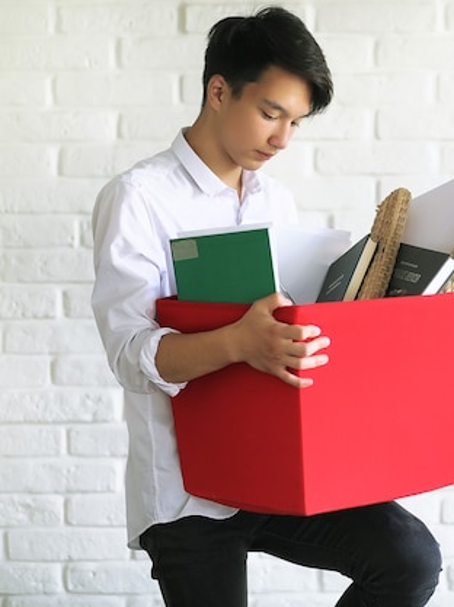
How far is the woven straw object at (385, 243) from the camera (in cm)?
330.6
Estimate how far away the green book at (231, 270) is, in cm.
316.7
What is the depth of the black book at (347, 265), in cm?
327.9
